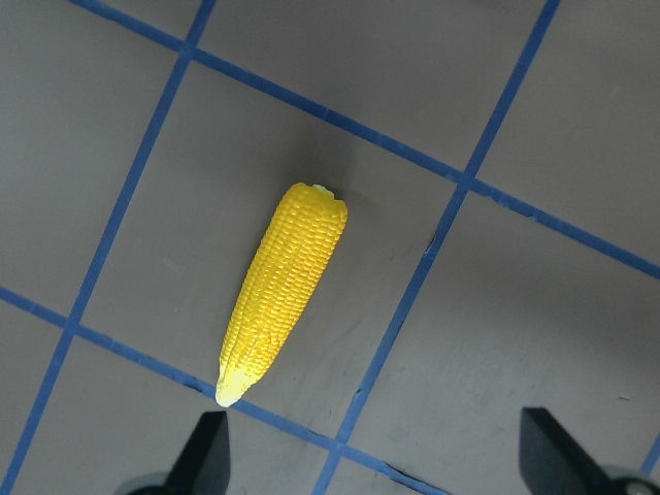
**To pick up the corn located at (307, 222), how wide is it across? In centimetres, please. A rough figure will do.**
5 centimetres.

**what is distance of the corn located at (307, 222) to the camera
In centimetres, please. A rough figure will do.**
33 centimetres.

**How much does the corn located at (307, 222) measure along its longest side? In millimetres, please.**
184 millimetres.

